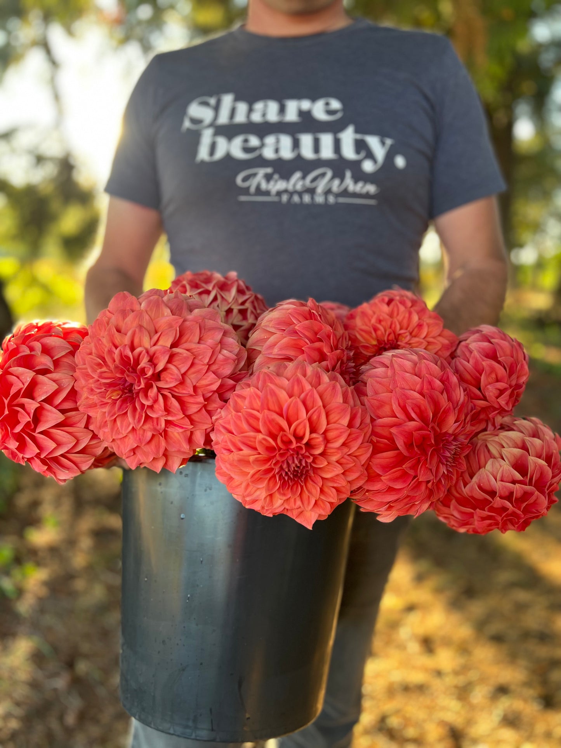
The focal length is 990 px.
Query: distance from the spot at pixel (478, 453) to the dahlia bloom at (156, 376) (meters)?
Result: My estimate is 0.364 m.
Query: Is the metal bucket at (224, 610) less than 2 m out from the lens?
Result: Yes.
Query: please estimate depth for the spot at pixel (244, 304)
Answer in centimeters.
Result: It's 111.5 cm away.
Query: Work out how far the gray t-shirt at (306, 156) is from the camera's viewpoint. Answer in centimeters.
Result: Roughly 145.1 cm from the viewpoint.
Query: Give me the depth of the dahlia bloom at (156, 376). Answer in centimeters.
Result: Its depth is about 100.7 cm.
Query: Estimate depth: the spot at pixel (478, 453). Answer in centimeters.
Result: It's about 108.9 cm away.
